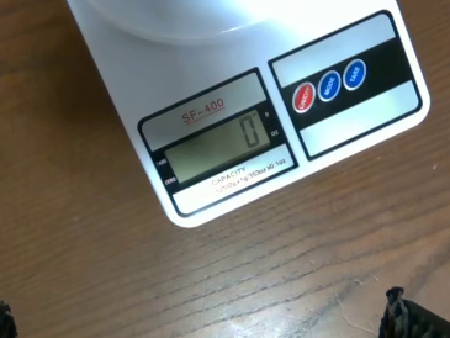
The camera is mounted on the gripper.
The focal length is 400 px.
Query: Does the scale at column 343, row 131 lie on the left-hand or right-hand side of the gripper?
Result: right
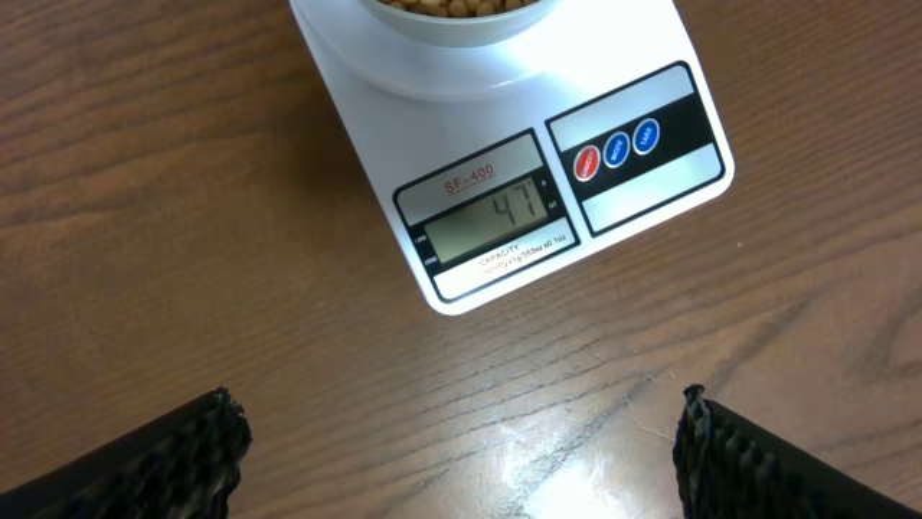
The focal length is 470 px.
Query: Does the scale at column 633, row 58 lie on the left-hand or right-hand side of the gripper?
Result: right
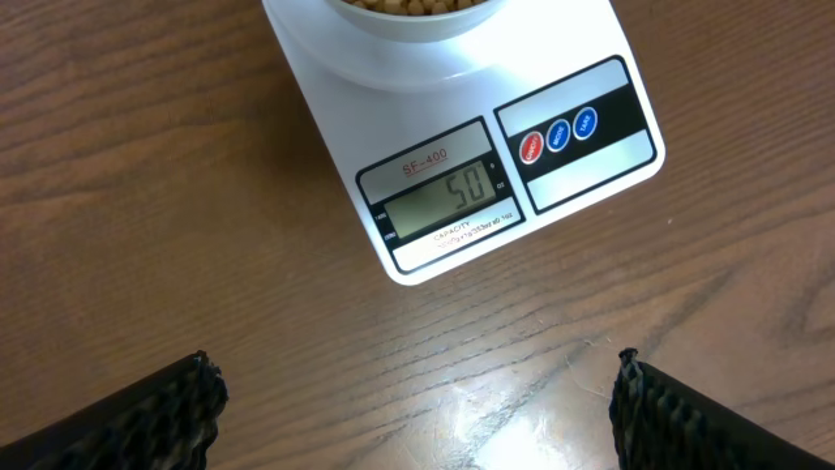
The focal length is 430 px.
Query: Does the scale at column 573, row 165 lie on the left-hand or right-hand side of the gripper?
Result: right
